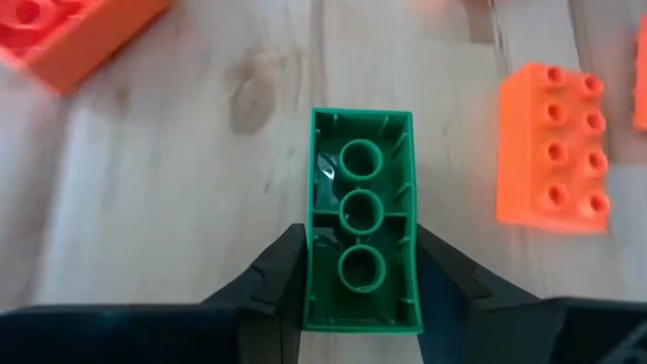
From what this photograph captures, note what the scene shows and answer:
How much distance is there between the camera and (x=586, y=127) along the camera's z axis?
0.126m

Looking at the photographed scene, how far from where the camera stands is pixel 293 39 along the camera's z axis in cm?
14.9

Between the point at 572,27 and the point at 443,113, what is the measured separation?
94 millimetres

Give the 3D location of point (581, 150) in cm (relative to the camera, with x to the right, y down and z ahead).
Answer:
(10.1, -1.4, 12.8)

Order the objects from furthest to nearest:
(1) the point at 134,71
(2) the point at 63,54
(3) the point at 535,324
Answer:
(1) the point at 134,71
(2) the point at 63,54
(3) the point at 535,324

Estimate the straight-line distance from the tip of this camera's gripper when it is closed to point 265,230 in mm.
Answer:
38

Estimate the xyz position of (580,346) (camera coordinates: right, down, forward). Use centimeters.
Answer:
(3.0, 1.9, 3.8)

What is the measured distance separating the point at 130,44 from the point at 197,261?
0.318ft

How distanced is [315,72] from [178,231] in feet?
0.289

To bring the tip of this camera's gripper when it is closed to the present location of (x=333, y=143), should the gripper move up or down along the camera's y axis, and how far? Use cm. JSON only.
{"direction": "up", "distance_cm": 3.3}

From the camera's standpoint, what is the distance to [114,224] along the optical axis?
4.78 inches

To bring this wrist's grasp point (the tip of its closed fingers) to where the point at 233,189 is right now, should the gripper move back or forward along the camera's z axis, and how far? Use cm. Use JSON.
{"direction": "forward", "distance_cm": 2.0}

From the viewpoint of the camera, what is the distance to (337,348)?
0.121 m

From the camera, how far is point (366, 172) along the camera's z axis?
4.35 inches

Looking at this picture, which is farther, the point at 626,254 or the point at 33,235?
the point at 626,254

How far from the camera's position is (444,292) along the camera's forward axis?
0.070 meters

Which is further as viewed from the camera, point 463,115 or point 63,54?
point 463,115

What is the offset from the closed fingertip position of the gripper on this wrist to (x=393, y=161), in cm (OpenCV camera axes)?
(1.3, -2.7, 0.0)

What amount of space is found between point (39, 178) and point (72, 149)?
0.015 m

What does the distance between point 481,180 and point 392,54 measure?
0.232 ft

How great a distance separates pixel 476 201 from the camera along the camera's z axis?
0.462ft

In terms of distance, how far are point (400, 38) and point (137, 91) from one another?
0.393 ft

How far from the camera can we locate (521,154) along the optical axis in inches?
5.23

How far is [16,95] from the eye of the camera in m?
0.128

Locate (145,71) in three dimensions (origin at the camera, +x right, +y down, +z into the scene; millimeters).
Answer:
(-76, -48, 137)

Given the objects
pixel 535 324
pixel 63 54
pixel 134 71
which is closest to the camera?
pixel 535 324
